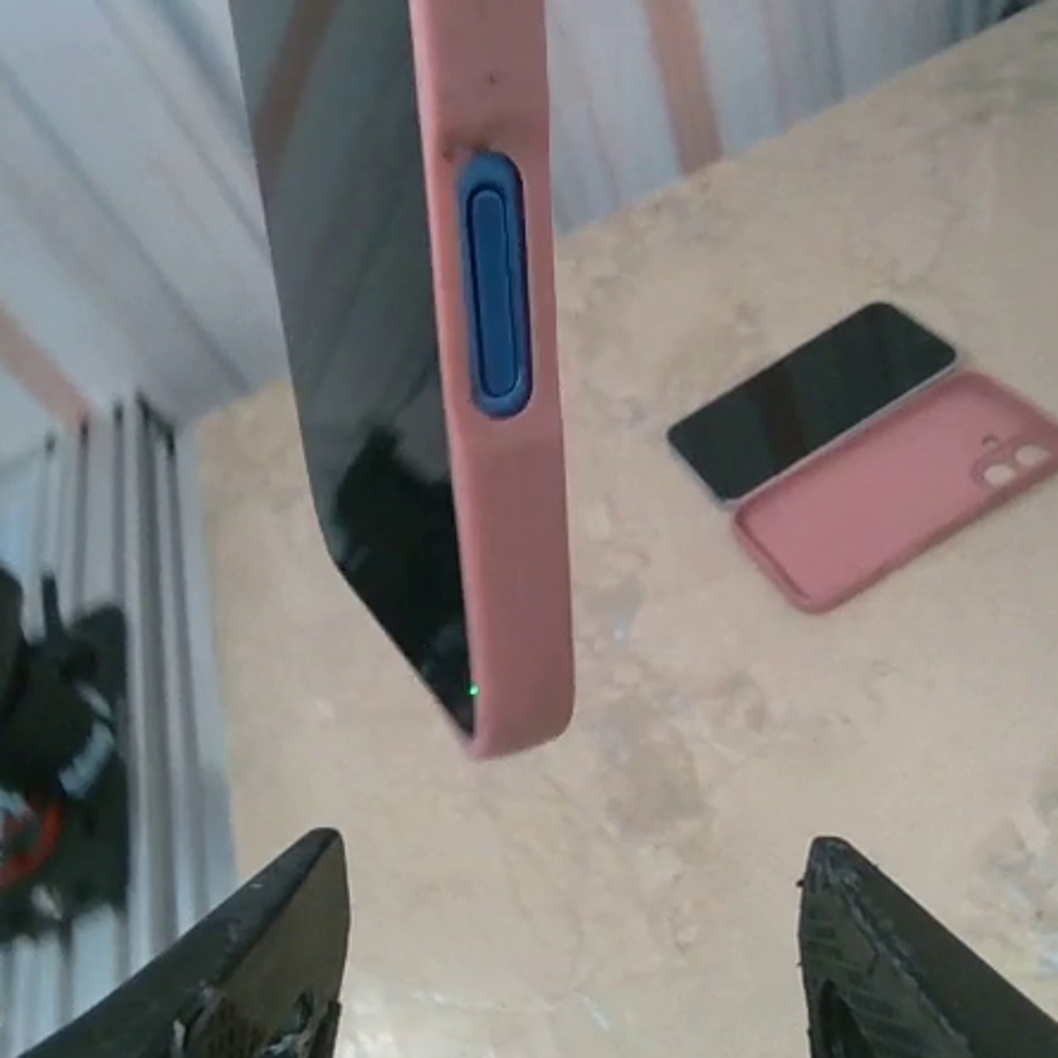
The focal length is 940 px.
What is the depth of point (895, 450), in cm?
46.0
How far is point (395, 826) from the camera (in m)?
0.428
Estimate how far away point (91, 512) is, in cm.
65.0
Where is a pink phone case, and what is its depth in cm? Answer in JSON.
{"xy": [509, 524], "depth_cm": 8.7}
